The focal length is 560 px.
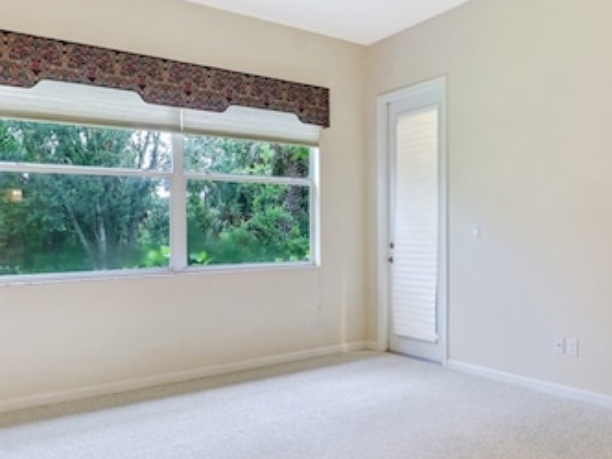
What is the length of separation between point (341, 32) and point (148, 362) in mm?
3253

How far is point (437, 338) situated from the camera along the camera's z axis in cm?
468

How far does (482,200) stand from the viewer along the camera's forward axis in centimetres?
425

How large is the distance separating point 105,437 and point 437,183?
307cm

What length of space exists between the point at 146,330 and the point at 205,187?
1.21m

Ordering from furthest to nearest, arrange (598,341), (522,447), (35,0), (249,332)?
(249,332), (35,0), (598,341), (522,447)

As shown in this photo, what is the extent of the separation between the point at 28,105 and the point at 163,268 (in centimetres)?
142

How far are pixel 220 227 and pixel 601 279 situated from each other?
297 centimetres

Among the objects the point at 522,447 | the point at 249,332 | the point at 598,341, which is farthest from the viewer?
the point at 249,332

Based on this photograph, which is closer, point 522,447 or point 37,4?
point 522,447

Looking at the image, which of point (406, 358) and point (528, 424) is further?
point (406, 358)

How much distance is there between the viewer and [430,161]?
190 inches

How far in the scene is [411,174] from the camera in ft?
16.5

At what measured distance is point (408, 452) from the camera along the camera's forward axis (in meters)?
2.82

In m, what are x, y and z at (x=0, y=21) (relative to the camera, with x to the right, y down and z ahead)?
(-1.91, -1.32, 3.93)

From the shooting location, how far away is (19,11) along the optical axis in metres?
3.98

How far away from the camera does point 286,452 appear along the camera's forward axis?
9.61ft

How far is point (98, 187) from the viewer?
14.0 ft

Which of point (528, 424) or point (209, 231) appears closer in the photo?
point (528, 424)

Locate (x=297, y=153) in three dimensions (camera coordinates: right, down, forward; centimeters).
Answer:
(-5, -68, 519)

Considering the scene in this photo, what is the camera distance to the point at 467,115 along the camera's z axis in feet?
14.4

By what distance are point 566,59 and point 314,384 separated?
115 inches

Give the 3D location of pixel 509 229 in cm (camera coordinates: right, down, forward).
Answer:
(152, 0, 401)
